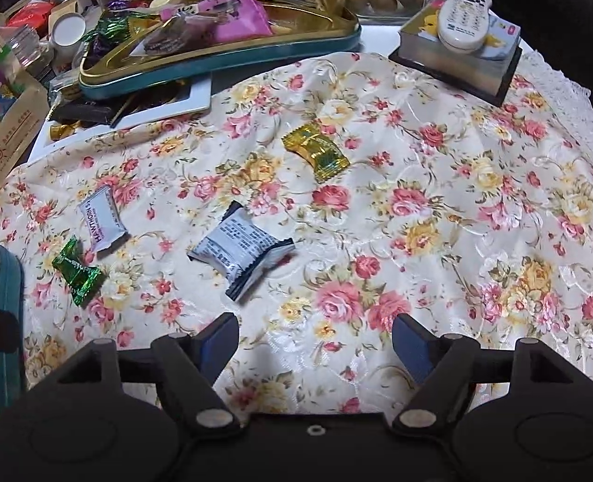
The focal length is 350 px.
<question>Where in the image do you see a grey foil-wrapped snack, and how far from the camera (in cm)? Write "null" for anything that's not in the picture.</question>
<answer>x=240, y=251, 20.7 centimetres</answer>
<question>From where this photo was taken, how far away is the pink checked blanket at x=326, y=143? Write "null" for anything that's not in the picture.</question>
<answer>null</answer>
